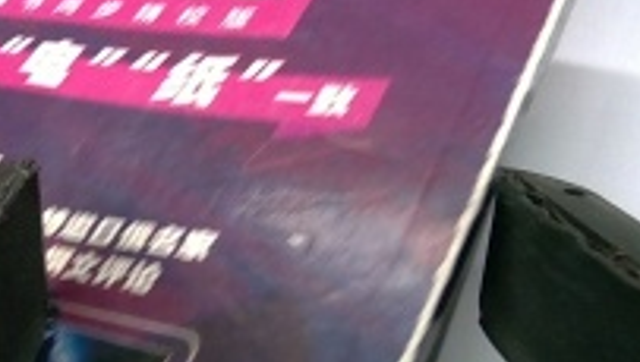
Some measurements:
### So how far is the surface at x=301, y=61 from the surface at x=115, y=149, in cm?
3.5 centimeters.

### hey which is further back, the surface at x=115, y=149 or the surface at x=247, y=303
The surface at x=115, y=149.

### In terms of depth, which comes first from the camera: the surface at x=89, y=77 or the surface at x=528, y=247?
The surface at x=528, y=247.

